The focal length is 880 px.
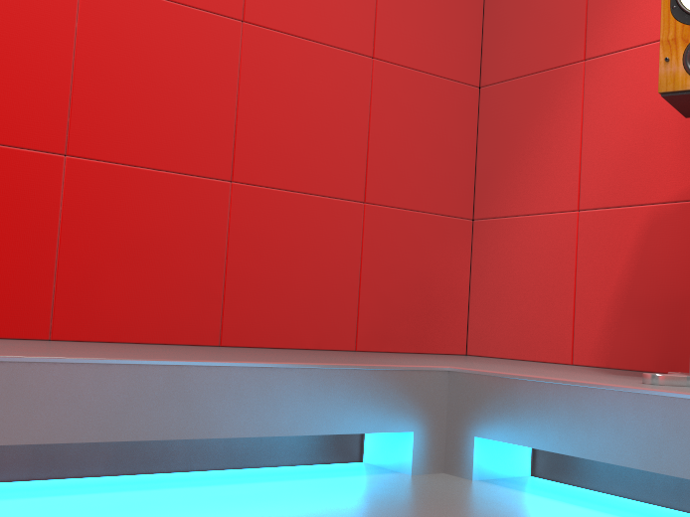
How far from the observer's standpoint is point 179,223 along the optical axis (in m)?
2.59

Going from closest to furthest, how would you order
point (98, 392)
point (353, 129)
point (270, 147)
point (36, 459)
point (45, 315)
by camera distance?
point (98, 392), point (36, 459), point (45, 315), point (270, 147), point (353, 129)

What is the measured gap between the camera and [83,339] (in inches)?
95.4

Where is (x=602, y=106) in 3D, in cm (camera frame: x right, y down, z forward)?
(82, -49, 280)

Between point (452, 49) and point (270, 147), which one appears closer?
point (270, 147)

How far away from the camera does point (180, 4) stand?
8.58ft

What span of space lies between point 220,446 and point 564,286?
4.49 ft

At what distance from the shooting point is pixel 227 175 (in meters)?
2.68

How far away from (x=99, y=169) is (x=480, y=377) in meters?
1.20

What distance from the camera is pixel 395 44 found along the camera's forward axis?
3.07 metres

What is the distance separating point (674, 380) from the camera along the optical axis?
73.5 inches

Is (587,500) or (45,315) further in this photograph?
(45,315)

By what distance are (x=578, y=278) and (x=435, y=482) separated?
1.11 meters

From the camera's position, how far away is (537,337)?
116 inches

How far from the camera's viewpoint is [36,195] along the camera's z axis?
2363mm

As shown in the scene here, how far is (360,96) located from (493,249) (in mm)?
724

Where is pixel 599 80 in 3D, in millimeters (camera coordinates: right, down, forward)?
(820, -576, 2823)

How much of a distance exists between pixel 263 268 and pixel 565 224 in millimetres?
998

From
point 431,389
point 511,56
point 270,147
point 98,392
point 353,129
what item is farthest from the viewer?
point 511,56

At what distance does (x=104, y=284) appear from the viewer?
246 cm

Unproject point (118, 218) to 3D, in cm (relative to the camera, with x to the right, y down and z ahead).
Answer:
(-63, -11, 249)

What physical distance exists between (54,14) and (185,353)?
1019 mm
